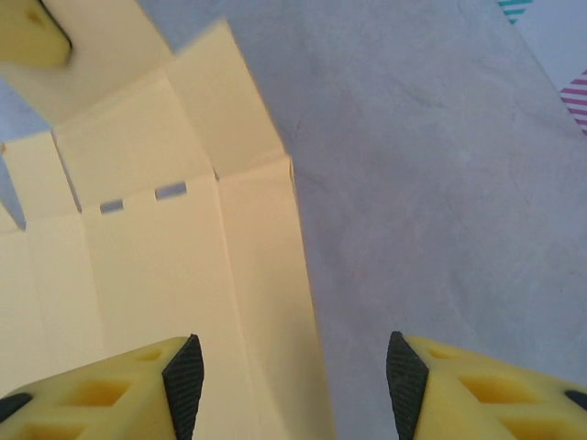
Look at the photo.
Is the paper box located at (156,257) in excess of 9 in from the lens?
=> No
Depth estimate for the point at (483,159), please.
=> 12.7 in
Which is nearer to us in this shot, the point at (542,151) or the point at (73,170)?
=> The point at (73,170)
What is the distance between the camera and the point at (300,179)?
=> 12.1 in
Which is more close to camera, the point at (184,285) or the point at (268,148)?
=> The point at (268,148)
